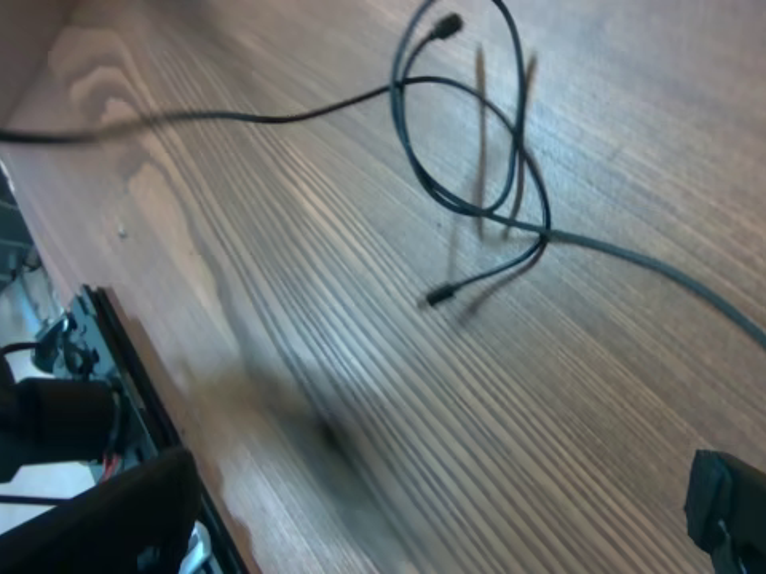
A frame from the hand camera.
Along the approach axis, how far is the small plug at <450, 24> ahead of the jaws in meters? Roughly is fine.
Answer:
0.34
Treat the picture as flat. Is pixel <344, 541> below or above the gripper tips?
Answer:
below
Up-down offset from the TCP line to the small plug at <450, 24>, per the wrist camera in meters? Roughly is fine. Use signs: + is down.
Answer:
-0.09
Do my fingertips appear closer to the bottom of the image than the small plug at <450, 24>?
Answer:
yes
